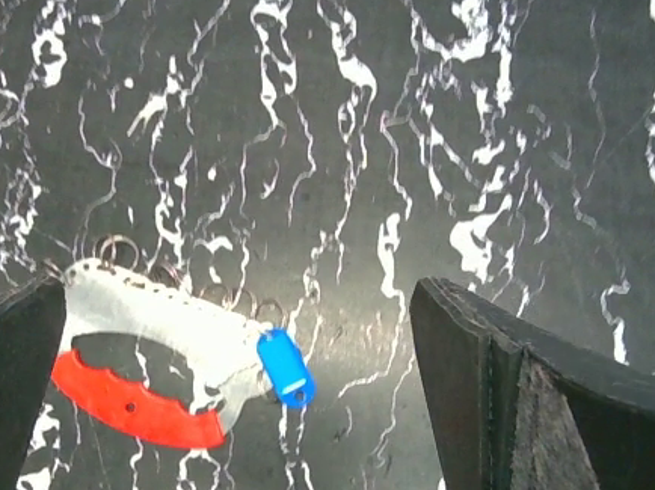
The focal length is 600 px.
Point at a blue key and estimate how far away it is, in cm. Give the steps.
Pixel: (284, 362)
Opposite edges: (267, 331), (304, 406)
Size in the image = sqrt((304 - 267)^2 + (406 - 331)^2) = 84 px
Real size: about 4.9 cm
Depth = focal length * real size / size in the image = 600 * 4.9 / 84 = 35.0 cm
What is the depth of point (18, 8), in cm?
43.4
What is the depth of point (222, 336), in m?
0.37
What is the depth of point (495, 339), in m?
0.10
